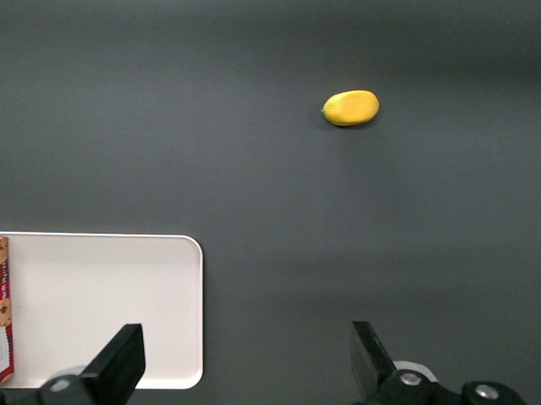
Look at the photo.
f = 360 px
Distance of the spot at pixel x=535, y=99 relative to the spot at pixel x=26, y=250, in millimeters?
849 millimeters

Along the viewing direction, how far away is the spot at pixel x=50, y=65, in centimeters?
54.1 centimeters

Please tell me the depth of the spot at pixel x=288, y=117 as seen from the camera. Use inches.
22.1 inches

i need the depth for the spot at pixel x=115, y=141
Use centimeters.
55.2 centimeters

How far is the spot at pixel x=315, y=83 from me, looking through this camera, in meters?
0.558 meters

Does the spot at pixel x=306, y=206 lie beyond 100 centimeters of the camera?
no

